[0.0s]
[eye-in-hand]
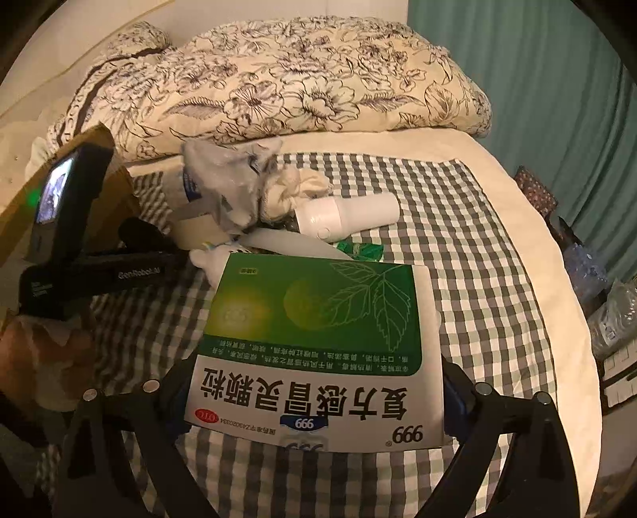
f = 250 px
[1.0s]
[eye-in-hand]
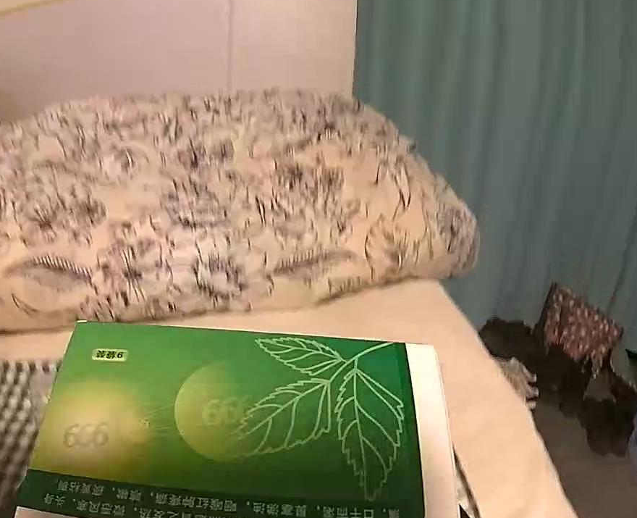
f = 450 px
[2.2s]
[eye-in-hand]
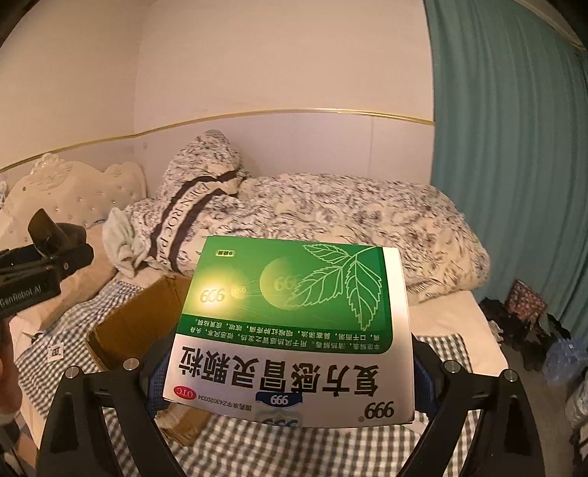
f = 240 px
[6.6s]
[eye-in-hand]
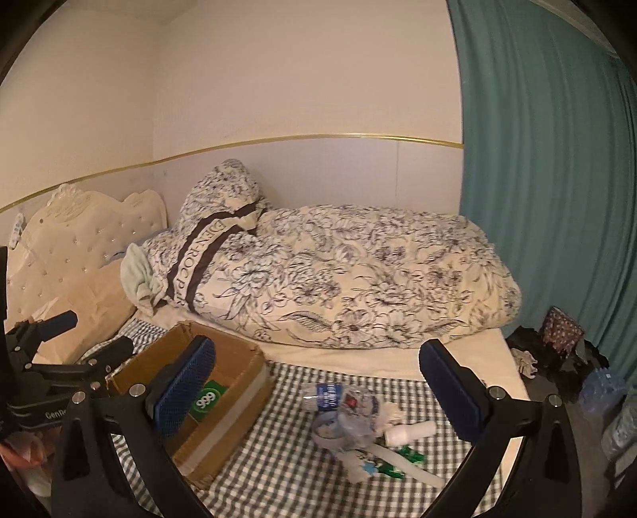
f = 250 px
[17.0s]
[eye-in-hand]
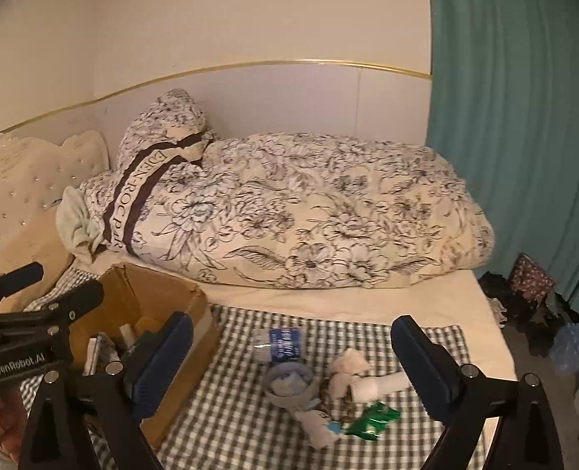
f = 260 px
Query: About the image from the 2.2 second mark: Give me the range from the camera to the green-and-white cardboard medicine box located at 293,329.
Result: I'd say 8.2 cm.
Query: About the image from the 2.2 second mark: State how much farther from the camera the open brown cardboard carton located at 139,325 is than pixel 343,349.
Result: It's 32.3 cm farther away.
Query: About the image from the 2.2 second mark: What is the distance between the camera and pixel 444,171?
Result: Maybe 107.7 cm.
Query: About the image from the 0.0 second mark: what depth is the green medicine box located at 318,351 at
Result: Somewhere near 8.3 cm.
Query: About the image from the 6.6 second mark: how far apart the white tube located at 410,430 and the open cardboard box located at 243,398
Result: 30.1 cm
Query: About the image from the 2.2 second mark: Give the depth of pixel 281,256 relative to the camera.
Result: It's 10.2 cm away.
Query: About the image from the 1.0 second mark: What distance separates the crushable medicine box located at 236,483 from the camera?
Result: I'd estimate 7.7 cm.
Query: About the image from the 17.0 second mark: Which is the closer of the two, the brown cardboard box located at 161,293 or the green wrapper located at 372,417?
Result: Going with the green wrapper.
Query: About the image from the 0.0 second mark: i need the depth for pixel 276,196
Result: It's roughly 20.7 cm from the lens.
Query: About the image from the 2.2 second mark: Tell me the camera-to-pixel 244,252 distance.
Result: Pixel 244,252 sits about 10.3 cm away.
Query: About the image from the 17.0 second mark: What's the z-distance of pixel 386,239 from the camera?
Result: The depth is 54.9 cm.
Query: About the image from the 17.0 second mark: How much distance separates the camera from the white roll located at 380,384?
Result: Somewhere near 33.0 cm.
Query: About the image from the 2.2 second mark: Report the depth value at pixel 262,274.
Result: About 9.7 cm from the camera.
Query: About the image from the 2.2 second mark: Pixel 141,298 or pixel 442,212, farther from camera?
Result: My answer is pixel 442,212.
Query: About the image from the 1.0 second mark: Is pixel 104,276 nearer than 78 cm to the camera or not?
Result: Yes
